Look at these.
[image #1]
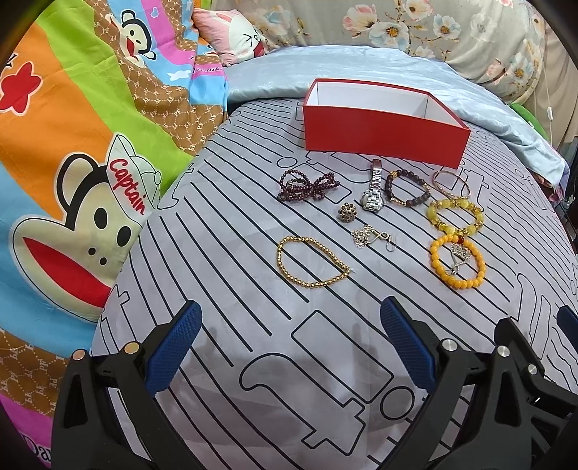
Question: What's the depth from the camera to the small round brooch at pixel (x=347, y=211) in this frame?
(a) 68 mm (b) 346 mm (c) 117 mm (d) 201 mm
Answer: d

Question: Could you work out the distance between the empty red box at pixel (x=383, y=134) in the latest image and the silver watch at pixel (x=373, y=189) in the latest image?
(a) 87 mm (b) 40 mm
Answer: a

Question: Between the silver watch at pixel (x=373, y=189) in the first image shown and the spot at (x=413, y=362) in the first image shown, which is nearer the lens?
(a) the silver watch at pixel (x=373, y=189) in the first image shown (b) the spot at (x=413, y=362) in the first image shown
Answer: b

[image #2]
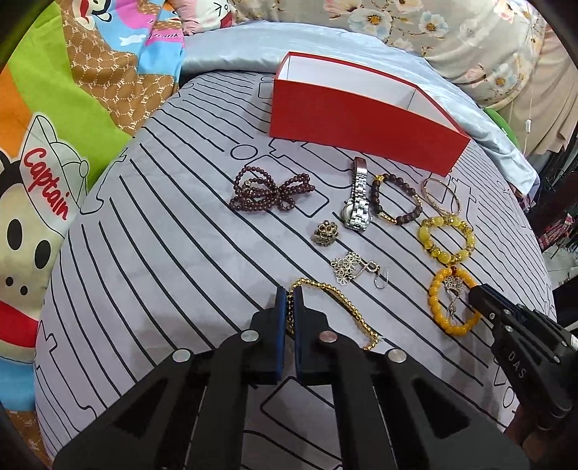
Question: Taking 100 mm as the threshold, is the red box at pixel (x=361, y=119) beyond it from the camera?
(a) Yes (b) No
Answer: a

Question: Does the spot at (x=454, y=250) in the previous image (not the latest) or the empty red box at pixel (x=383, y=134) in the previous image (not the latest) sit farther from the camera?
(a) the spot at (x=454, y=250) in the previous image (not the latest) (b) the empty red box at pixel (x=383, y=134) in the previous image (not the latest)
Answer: b

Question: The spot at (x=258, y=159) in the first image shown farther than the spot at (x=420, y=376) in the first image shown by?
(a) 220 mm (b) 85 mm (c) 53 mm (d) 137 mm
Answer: a

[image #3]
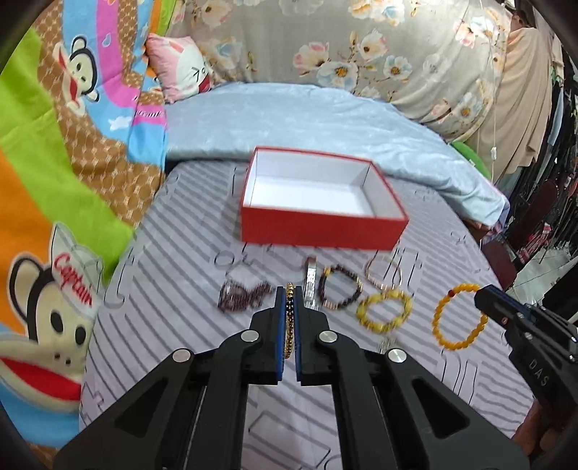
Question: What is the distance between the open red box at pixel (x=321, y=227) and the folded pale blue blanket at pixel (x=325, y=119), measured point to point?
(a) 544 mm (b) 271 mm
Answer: a

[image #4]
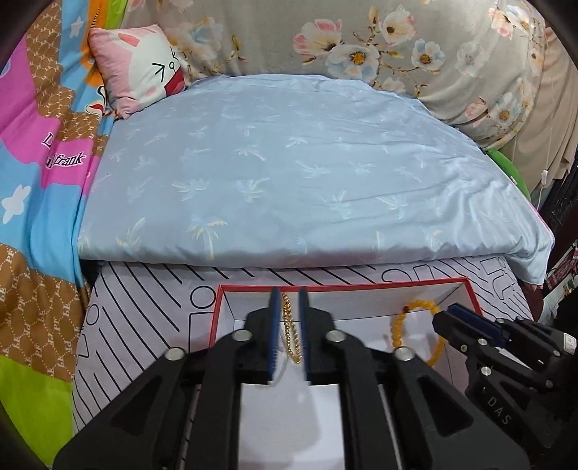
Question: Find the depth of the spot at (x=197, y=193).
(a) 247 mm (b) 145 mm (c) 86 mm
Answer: a

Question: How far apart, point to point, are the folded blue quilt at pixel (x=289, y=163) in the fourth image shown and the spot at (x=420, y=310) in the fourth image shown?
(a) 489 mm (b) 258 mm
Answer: b

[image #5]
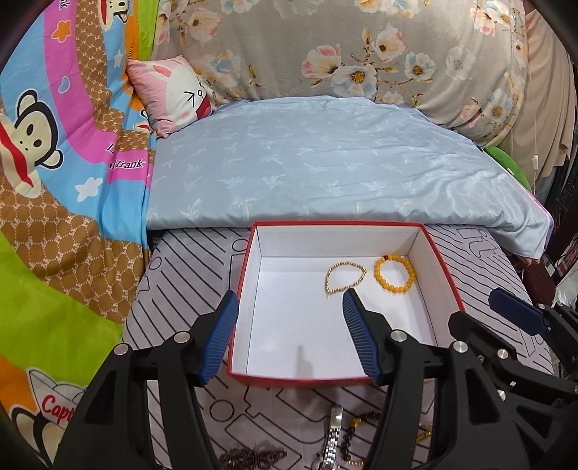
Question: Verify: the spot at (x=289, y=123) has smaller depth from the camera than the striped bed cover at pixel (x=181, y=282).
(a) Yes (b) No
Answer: b

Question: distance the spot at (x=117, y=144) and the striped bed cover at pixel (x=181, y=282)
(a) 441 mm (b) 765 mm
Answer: a

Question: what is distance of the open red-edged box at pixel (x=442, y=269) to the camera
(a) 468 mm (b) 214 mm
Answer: b

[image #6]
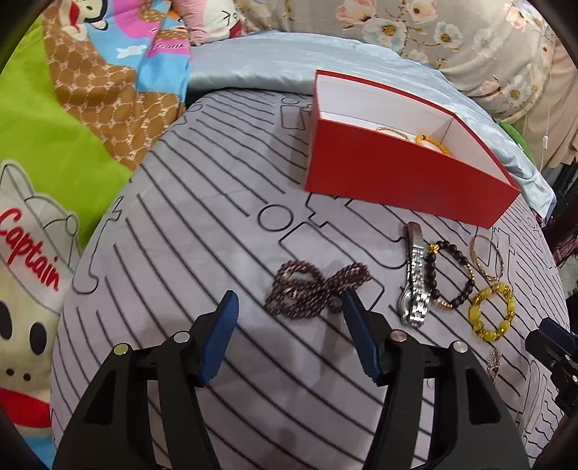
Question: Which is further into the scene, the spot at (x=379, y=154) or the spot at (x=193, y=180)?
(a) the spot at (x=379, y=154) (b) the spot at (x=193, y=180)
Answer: b

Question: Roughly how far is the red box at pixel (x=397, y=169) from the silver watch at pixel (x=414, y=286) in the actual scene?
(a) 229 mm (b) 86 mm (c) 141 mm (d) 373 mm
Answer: b

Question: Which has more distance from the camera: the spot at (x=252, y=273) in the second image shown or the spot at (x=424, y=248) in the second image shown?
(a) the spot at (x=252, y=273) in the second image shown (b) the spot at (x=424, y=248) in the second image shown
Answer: b

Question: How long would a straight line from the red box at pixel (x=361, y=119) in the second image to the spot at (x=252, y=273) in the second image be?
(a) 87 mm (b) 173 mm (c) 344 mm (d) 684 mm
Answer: b

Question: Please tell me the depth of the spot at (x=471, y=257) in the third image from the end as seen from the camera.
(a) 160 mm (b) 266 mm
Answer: b

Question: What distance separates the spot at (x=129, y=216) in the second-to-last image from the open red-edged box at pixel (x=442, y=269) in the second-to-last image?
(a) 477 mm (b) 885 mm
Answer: a

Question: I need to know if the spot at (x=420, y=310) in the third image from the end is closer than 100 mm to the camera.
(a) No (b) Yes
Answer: a

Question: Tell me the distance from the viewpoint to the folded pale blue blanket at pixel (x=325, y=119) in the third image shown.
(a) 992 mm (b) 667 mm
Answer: b

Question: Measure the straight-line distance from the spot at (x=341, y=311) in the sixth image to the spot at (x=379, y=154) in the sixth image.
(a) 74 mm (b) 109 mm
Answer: b

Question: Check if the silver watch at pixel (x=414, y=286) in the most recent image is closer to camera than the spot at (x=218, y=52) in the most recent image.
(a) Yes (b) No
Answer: a

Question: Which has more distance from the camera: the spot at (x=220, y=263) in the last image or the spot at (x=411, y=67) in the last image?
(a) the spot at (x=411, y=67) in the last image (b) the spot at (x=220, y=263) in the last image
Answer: a

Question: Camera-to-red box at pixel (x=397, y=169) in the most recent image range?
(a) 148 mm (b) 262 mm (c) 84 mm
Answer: a

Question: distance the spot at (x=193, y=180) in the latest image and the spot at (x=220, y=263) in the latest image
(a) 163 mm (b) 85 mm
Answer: b

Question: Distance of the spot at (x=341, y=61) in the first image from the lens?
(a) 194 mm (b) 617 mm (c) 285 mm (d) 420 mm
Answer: b

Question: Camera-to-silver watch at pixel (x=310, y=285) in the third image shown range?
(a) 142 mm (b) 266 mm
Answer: b

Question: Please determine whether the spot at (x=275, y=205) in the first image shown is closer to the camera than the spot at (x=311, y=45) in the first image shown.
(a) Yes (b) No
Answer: a

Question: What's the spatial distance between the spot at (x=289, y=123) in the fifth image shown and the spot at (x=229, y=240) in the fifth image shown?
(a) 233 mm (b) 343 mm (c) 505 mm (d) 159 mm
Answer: c

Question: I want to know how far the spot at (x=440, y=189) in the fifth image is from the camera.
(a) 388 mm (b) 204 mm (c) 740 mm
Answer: a

